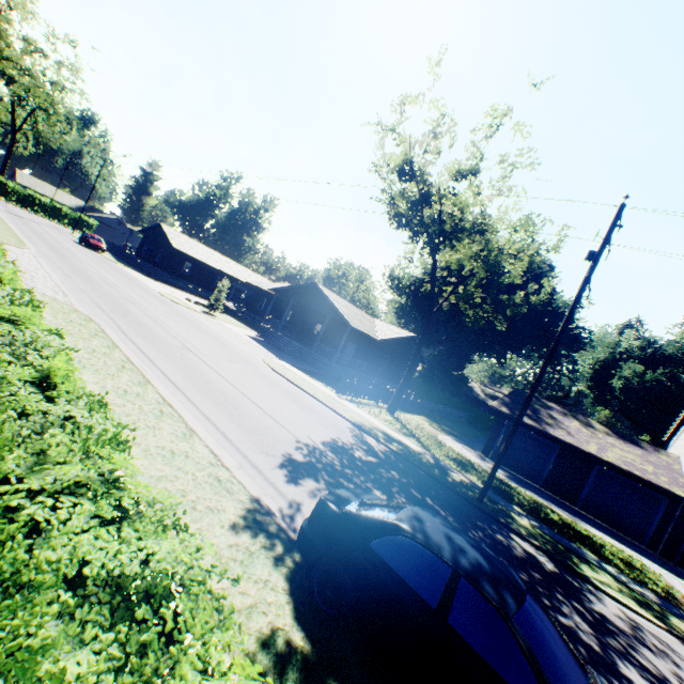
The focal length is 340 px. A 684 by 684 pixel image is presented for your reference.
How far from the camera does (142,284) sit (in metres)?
30.0

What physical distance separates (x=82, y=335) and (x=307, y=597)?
33.6ft

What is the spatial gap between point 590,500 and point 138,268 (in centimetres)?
4827

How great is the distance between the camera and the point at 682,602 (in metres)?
12.4

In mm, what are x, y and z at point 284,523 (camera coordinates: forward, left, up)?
(6004, 1004, -3180)

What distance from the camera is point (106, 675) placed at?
62.0 inches

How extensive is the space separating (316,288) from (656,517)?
27432 mm

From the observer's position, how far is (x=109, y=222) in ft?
238

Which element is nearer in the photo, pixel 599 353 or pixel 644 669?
pixel 644 669

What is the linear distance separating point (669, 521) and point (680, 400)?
34506 millimetres

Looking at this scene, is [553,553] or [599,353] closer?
[553,553]

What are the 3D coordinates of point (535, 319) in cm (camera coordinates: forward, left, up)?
(5003, -2838, 336)

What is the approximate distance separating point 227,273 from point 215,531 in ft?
155

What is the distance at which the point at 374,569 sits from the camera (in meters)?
4.32

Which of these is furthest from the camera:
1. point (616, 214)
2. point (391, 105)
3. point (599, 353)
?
point (599, 353)

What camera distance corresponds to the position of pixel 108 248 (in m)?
48.4

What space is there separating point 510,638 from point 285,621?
252 centimetres

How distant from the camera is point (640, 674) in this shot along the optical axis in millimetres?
6668

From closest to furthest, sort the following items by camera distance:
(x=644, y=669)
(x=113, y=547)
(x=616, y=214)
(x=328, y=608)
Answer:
(x=113, y=547) → (x=328, y=608) → (x=644, y=669) → (x=616, y=214)

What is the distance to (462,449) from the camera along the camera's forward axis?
22.9m

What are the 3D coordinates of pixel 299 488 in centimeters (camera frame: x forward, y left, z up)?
(766, 95, -329)

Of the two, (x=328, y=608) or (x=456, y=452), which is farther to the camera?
(x=456, y=452)

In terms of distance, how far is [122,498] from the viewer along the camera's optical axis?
8.18 feet
